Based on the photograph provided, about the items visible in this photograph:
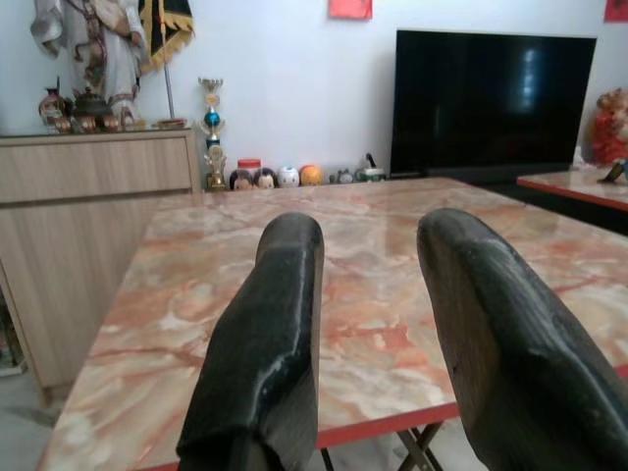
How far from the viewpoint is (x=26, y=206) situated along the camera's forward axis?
1.060 meters

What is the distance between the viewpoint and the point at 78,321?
3.958 feet

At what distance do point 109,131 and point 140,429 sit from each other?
95.8 centimetres

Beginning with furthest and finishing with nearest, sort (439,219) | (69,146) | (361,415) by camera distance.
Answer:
(69,146)
(361,415)
(439,219)

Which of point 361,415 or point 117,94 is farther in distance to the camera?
point 117,94

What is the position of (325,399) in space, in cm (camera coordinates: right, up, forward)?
(1.0, -14.6, 33.7)

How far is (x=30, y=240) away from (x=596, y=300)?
128.2 cm

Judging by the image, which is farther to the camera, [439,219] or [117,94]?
[117,94]

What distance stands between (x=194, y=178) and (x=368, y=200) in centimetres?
51.5

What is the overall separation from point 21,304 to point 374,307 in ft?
3.737

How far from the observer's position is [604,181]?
112.6 cm

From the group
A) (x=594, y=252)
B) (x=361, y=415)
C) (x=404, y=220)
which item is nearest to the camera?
(x=361, y=415)

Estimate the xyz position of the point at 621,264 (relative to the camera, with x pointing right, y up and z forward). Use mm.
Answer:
(462, -54, 592)

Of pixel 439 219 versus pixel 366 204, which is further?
pixel 366 204

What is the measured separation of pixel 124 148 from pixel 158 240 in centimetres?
47.2

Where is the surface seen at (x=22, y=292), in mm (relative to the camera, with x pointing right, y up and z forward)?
(-834, -184, 1133)

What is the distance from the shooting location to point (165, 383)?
1.190ft

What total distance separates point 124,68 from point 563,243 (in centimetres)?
134.2

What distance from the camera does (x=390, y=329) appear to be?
43.8 centimetres

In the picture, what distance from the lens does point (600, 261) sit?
60.5 centimetres

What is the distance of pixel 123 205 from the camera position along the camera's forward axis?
3.686 feet

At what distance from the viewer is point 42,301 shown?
1.158 metres

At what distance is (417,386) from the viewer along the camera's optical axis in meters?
0.352
